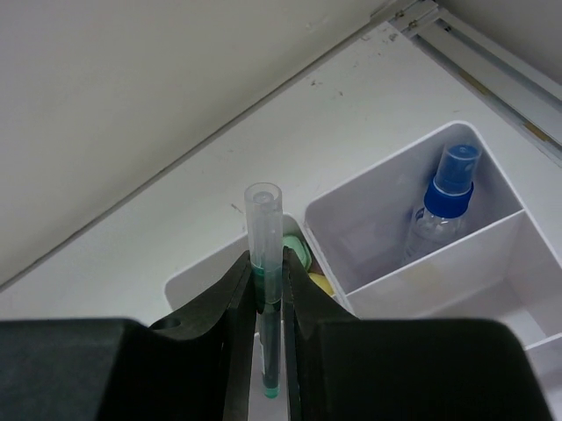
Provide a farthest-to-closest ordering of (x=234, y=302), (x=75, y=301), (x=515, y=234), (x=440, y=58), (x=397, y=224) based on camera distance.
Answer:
(x=75, y=301)
(x=440, y=58)
(x=397, y=224)
(x=515, y=234)
(x=234, y=302)

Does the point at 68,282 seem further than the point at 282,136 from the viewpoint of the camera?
Yes

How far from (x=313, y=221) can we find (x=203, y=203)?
25.4 cm

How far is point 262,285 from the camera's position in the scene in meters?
0.124

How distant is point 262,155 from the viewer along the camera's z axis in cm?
40.6

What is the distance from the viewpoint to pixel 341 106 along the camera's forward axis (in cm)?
38.3

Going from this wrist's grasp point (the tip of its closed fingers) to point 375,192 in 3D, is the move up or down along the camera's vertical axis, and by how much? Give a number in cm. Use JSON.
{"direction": "up", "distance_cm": 3.1}

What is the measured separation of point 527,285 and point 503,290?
3.9cm

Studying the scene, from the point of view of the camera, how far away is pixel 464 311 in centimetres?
24.8

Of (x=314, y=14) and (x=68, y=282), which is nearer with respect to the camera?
(x=314, y=14)

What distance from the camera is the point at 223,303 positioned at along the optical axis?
8.9 centimetres

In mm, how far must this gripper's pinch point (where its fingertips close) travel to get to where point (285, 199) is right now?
216

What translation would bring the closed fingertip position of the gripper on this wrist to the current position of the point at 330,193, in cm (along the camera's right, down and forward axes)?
(3.0, -2.9, 3.2)

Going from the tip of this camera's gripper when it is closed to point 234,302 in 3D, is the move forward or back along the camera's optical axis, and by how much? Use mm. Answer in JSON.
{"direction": "back", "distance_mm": 60}

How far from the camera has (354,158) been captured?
346 mm

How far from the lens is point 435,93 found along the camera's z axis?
335 millimetres

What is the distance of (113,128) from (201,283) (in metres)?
0.309

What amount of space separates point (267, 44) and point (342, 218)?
0.997 feet

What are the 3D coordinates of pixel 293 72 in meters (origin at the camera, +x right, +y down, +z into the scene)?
(0.015, -0.185, 0.453)

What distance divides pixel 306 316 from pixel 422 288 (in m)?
0.150

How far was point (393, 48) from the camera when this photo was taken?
383 mm

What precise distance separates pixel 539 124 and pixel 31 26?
1.539 feet

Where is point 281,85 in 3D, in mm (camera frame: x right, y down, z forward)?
(-2, -169, 458)

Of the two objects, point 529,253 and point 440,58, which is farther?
point 440,58

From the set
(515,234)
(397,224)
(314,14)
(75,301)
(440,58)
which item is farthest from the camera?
(75,301)

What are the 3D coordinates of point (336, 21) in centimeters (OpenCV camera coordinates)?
(6.6, -23.5, 42.2)

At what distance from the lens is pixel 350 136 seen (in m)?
0.360
